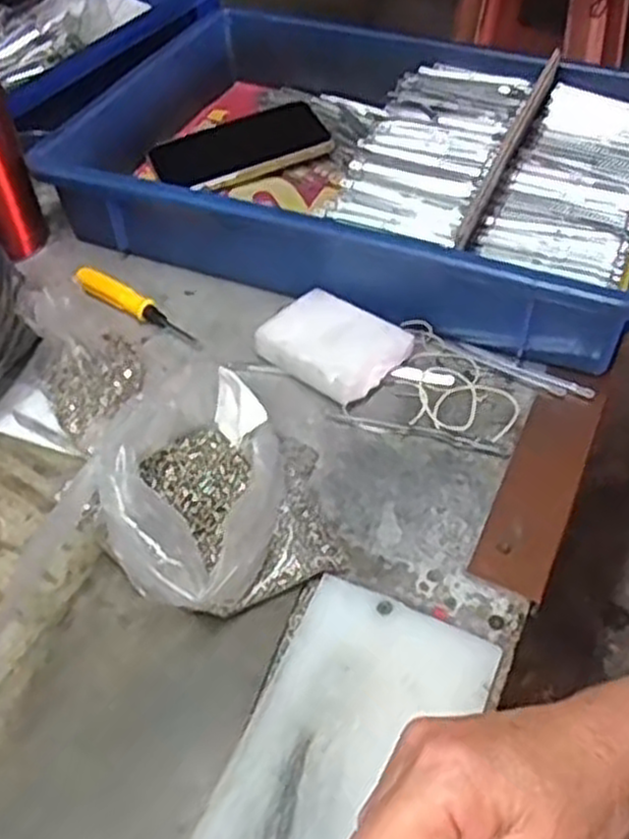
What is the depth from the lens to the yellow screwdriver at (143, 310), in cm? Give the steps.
Edge pixels: (74, 274), (196, 339)
Actual size across the line of sight: about 9.5 cm
Size in the image = sqrt((196 - 74)^2 + (339 - 274)^2) = 138 px
Focal length: about 810 px
Depth = focal length * actual size / size in the image = 810 * 9.5 / 138 = 55.8 cm
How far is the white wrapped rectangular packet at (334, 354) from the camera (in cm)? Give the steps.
Edge pixels: (275, 314), (386, 377)
Actual size across the line of sight: about 8.1 cm
Size in the image = sqrt((386 - 275)^2 + (377 - 314)^2) = 128 px
Depth = focal length * actual size / size in the image = 810 * 8.1 / 128 = 51.3 cm
